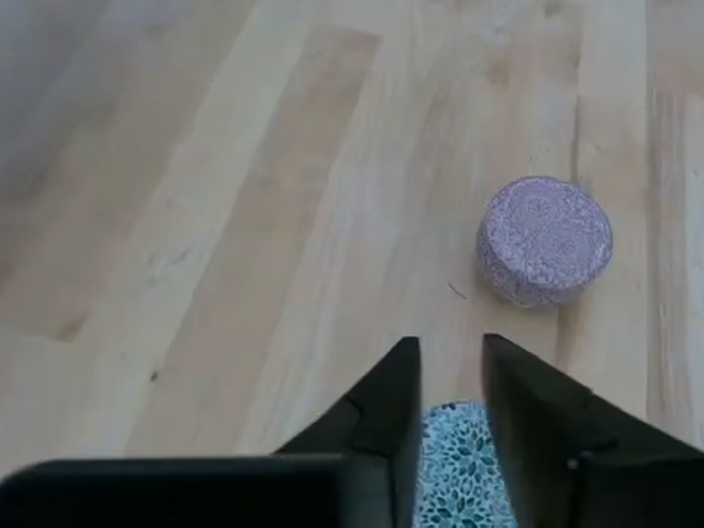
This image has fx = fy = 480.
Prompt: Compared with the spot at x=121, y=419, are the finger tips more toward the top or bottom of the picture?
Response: top

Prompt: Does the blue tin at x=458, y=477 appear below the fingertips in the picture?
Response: yes

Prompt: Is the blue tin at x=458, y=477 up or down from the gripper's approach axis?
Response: down

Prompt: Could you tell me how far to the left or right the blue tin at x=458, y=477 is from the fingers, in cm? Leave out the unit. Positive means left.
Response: -1.0

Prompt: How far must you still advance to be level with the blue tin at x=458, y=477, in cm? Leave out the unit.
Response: 4.3

